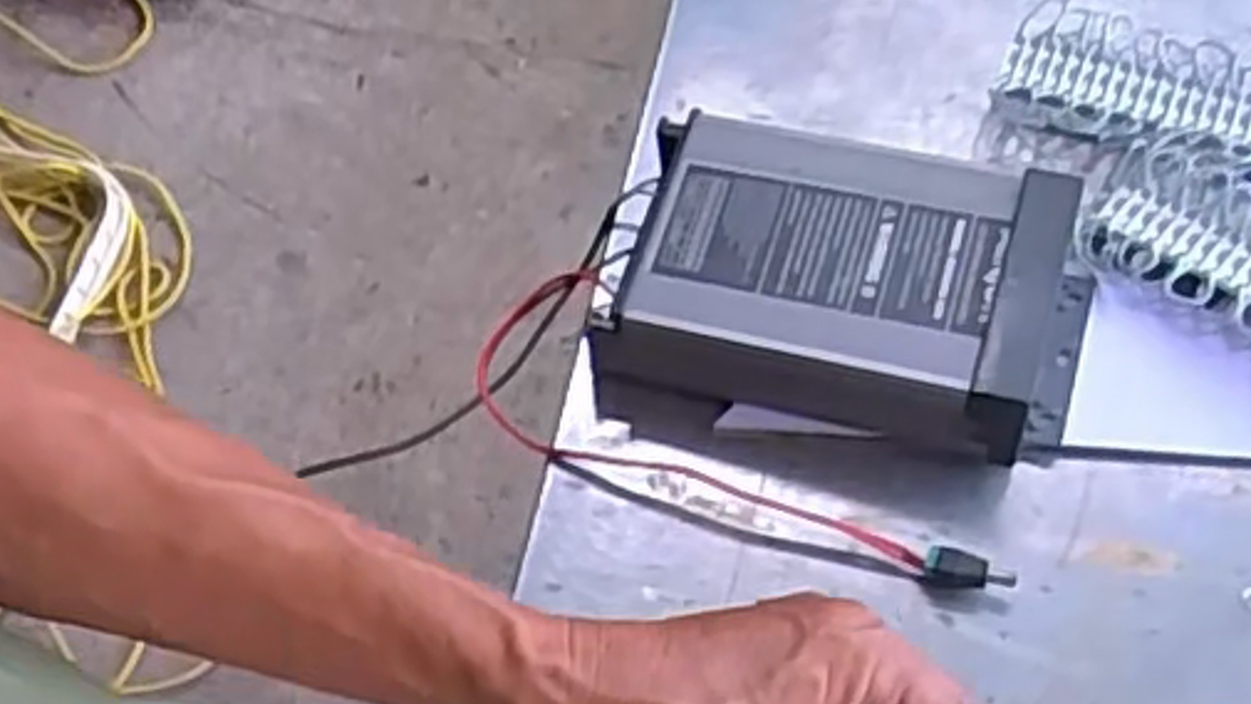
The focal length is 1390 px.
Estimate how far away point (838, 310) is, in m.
0.540
